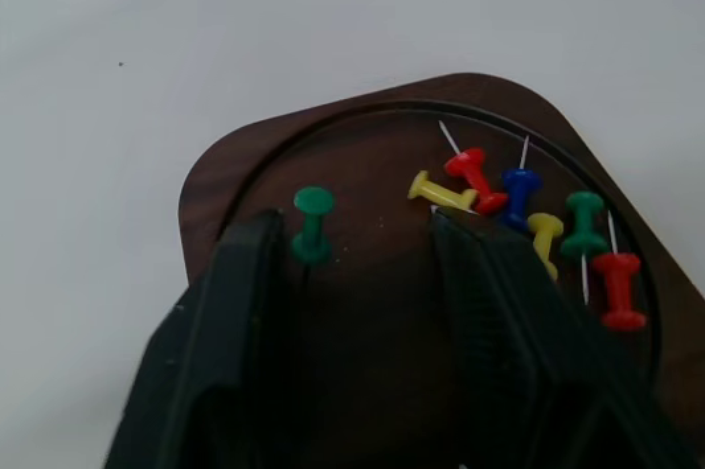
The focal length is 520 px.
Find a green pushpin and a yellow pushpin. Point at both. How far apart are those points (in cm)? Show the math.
Green pushpin: at (315, 201), depth ≈ 9.7 cm
Yellow pushpin: at (423, 188), depth ≈ 11.7 cm
Difference in the image plane ≈ 2.5 cm
Depth difference = 11.7 - 9.7 = 2.0 cm
Straight-line distance = √(difference in the image plane² + depth difference²) = √(2.5² + 2.0²) = 3.2 cm
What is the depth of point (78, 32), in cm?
17.1
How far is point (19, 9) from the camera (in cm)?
17.9
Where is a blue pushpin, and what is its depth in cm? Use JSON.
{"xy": [520, 181], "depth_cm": 11.7}
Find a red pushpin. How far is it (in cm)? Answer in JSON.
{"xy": [464, 164], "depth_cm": 11.9}
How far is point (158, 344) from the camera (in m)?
0.064
